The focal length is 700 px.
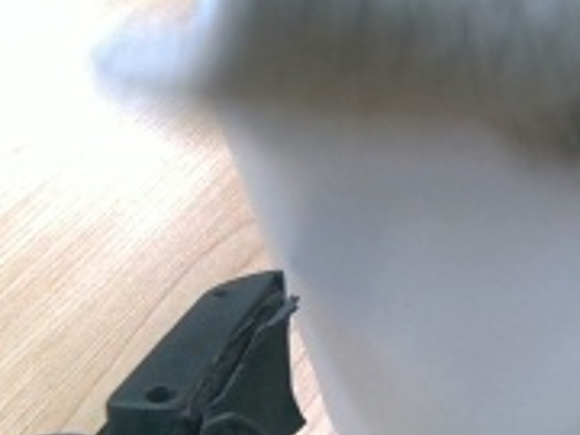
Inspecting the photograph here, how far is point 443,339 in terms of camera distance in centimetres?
8.1

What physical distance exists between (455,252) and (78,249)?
0.633 ft

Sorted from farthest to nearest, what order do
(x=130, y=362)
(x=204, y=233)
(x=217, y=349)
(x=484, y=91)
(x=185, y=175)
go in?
(x=185, y=175) > (x=204, y=233) > (x=130, y=362) > (x=217, y=349) > (x=484, y=91)

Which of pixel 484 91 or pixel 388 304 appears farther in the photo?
pixel 388 304

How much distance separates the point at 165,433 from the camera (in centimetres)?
6.9

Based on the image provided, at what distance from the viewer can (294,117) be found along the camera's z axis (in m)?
0.066

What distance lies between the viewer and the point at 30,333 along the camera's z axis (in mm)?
223

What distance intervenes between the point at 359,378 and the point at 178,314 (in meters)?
0.125

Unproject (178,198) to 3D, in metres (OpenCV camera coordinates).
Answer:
(-0.036, -0.006, 0.251)

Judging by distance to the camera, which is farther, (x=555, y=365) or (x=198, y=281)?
(x=198, y=281)

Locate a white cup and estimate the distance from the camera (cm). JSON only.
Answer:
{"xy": [491, 359], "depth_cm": 8.2}

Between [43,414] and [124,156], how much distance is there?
0.103 m

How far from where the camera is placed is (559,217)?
0.064 meters

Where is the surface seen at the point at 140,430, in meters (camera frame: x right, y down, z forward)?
(-0.014, 0.021, 0.070)

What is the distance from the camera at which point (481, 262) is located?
70 millimetres

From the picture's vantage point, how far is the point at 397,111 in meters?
0.061

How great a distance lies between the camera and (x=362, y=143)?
0.065 m

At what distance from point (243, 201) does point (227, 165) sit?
0.019m
